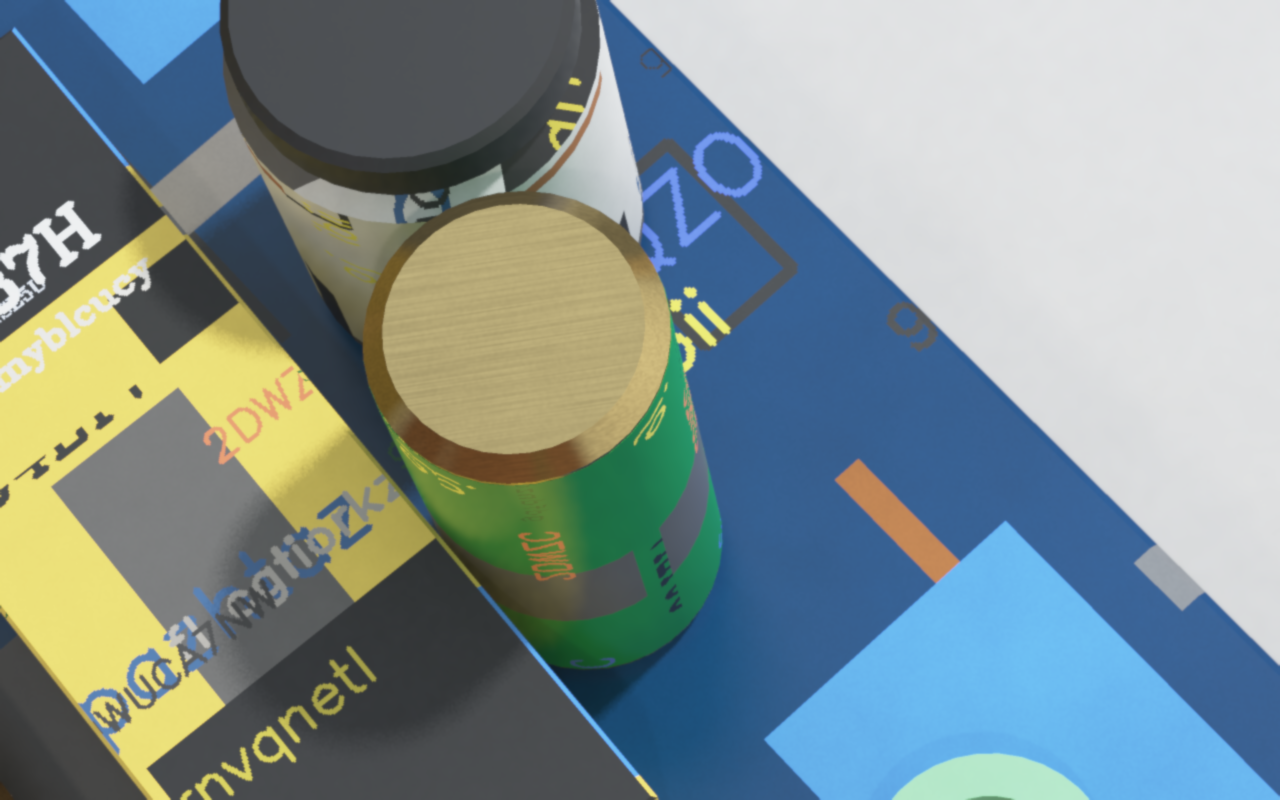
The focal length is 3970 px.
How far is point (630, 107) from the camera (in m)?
0.830
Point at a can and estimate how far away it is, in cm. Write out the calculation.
Position in the image: (549, 422)
Endpoints: (407, 466), (690, 396)
Size in pixels = √((690 − 407)² + (466 − 396)²) = 292 px
Actual size ≈ 5.3 cm
Distance = focal length × actual size ÷ size in pixels = 3970 × 5.3 ÷ 292 = 72.1 cm
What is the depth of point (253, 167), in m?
0.833
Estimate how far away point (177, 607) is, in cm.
72.5
